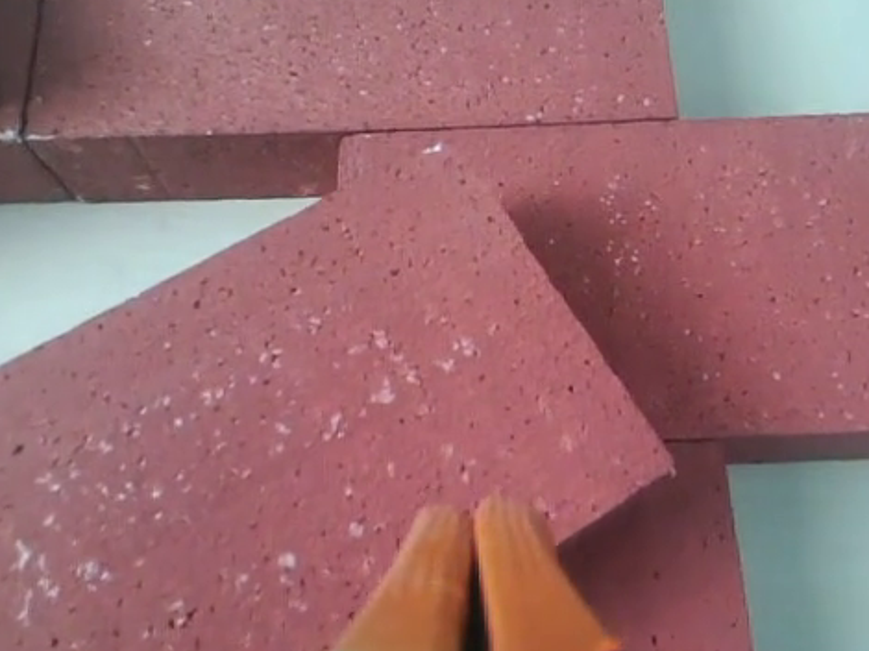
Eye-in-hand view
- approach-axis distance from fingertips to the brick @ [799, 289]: 19.6 centimeters.
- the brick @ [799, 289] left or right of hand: Right.
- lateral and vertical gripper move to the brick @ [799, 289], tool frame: Right 11.2 centimeters, down 2.5 centimeters.
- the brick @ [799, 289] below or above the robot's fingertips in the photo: Above.
